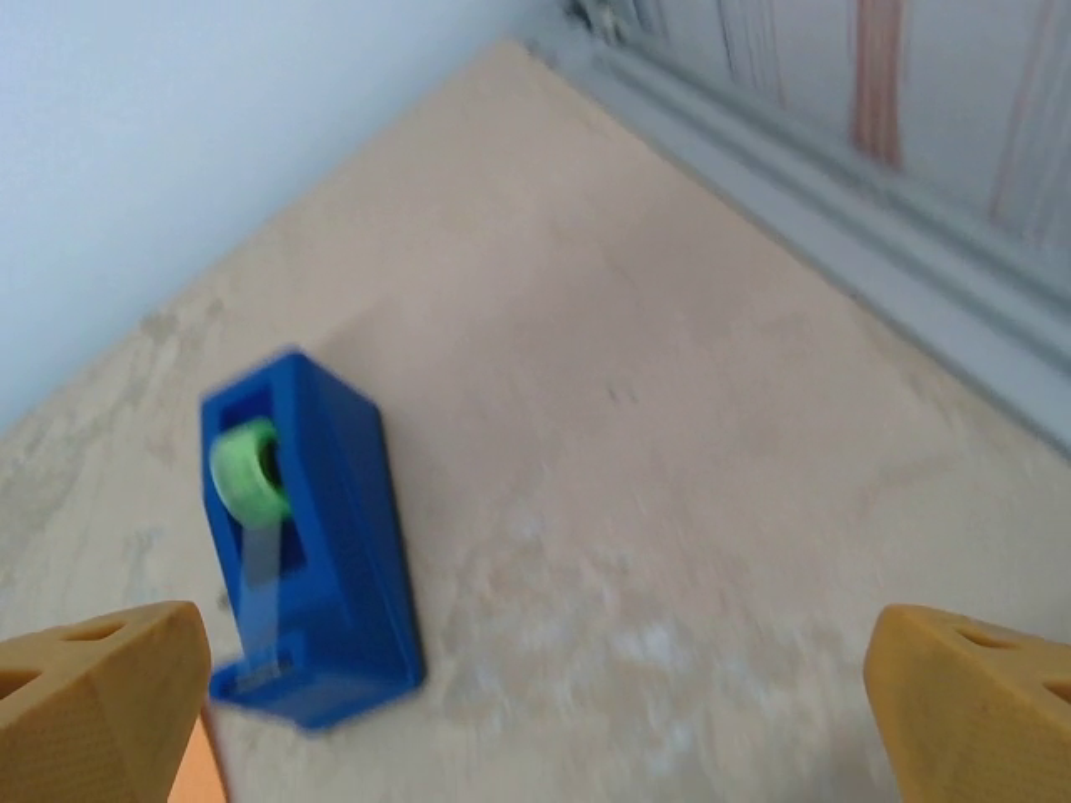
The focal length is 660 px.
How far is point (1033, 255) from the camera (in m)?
0.278
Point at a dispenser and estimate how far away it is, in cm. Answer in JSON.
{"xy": [310, 544], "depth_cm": 25.9}
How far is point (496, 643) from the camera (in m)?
0.271
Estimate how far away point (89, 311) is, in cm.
51.7
